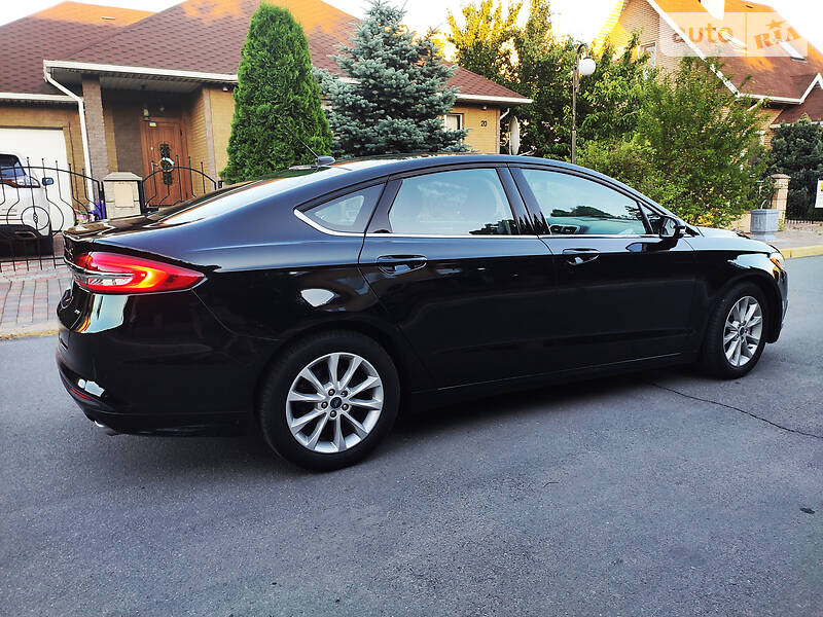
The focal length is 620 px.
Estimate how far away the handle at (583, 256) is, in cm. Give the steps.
Endpoints: (563, 256), (600, 254)
Actual span ≈ 19.4 cm
Span in the image = √((600 − 563)² + (256 − 254)²) = 37 px
Depth = focal length × actual span / span in the image = 620 × 19.4 / 37 = 325.1 cm
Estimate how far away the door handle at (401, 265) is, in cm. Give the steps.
Endpoints: (376, 263), (427, 261)
Actual span ≈ 23.3 cm
Span in the image = √((427 − 376)² + (263 − 261)²) = 51 px
Depth = focal length × actual span / span in the image = 620 × 23.3 / 51 = 283.3 cm
